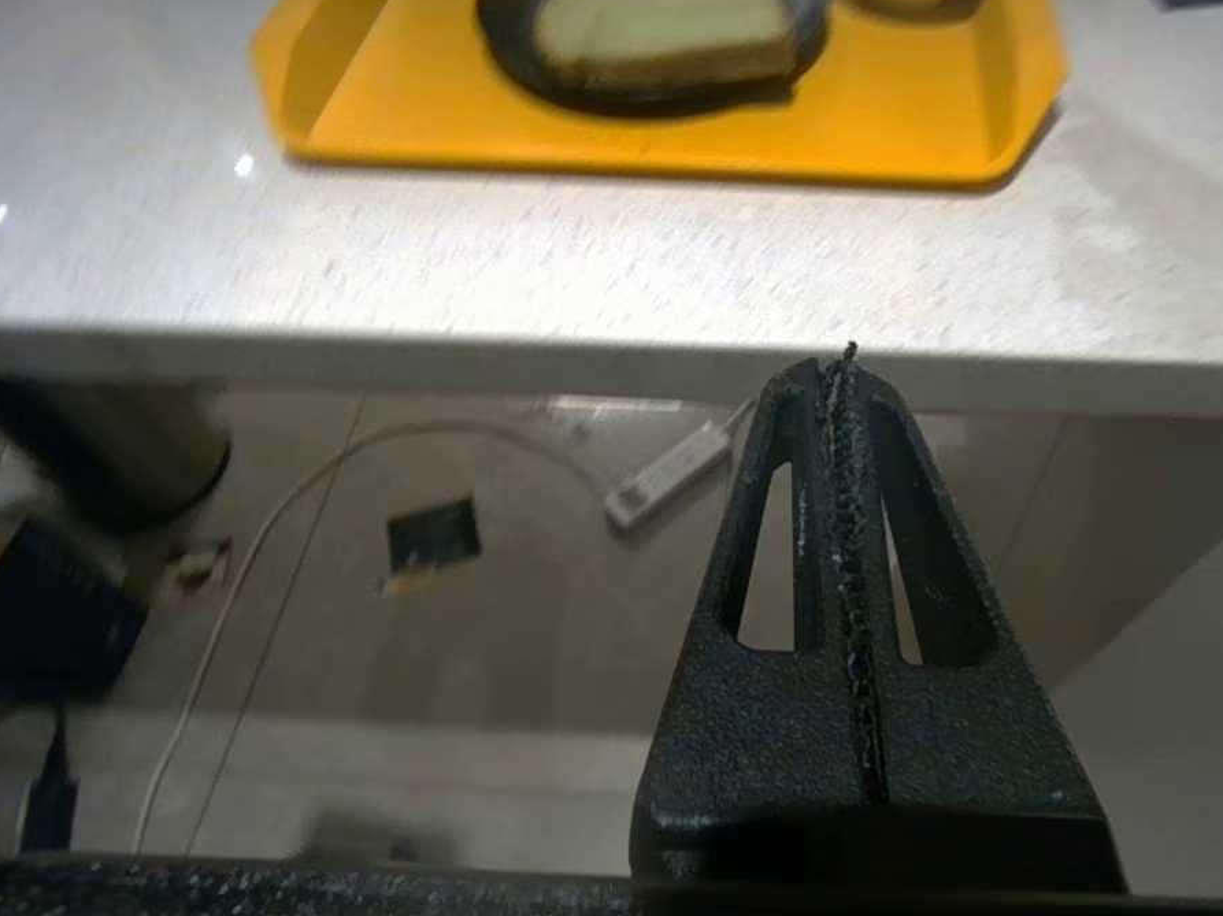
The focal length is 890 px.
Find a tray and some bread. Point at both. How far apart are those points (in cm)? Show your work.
Tray: at (923, 96), depth ≈ 48.0 cm
Bread: at (656, 32), depth ≈ 46.0 cm
Difference in the image plane ≈ 14.6 cm
Depth difference = 48.0 - 46.0 = 2.0 cm
Straight-line distance = √(difference in the image plane² + depth difference²) = √(14.6² + 2.0²) = 14.7 cm
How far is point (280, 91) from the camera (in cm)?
45.7
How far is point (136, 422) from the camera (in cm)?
120.9
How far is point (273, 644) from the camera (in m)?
1.187
